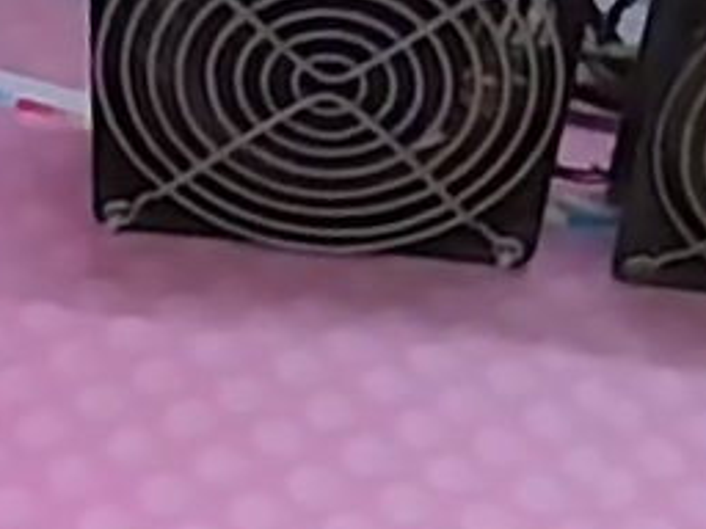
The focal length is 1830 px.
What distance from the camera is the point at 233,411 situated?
0.456 metres

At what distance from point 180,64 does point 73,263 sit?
0.221ft

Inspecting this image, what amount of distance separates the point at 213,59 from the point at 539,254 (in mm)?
111

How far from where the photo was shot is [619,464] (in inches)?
17.85

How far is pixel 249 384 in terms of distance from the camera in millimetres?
463

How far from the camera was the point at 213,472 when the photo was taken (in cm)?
44.2

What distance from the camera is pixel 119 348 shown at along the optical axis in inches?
18.38

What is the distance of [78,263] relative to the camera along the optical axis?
1.596 ft

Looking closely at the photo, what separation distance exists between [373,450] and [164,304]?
0.071 meters

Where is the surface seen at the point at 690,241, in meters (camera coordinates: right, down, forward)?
(0.089, -0.006, 0.483)

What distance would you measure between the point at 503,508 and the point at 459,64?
0.108 m

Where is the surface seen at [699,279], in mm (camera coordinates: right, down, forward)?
(94, 4, 497)

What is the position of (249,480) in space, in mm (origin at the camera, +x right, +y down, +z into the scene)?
(-25, 52, 441)

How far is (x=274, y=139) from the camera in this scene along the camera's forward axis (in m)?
0.466

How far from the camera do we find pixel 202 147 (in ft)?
1.542

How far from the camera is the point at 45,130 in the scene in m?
0.516
